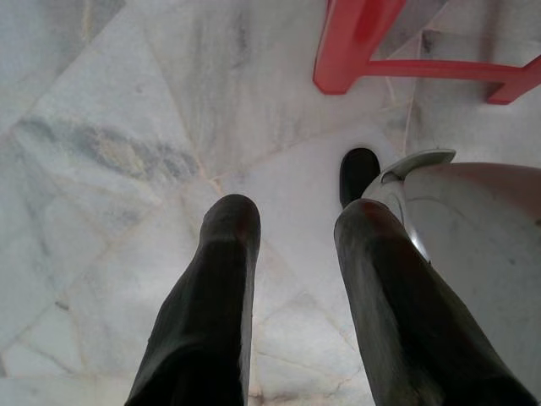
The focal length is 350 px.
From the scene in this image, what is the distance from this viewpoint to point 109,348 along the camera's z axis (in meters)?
0.73

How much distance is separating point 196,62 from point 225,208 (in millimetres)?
605

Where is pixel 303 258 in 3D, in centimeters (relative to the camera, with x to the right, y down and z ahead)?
(5.7, 10.3, 64.4)

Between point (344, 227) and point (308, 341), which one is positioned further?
point (308, 341)

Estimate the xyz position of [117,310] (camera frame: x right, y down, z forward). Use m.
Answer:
(-0.326, 0.224, 0.710)

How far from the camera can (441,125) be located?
58.5 centimetres

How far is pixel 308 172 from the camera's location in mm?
622

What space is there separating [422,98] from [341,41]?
0.836ft

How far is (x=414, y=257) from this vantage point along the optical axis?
0.230ft

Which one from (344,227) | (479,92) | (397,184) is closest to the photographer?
(344,227)

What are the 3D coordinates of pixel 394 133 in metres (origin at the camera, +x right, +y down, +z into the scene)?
(0.213, -0.124, 0.596)

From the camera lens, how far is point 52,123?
26.60 inches

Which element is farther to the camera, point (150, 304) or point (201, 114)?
point (150, 304)

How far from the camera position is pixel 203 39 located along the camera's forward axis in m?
0.62

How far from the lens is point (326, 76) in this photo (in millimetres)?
528

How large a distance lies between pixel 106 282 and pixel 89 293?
0.05 m

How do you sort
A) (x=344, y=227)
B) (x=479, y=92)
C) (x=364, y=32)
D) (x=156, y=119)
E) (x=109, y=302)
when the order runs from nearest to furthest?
(x=344, y=227)
(x=364, y=32)
(x=479, y=92)
(x=156, y=119)
(x=109, y=302)

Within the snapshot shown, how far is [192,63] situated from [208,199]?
252 mm

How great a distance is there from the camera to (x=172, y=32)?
623mm

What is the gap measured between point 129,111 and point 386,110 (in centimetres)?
47.8

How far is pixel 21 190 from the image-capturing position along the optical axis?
0.70m

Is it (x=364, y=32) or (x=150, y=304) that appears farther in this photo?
(x=150, y=304)

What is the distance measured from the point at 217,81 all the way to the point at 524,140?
1.785 ft
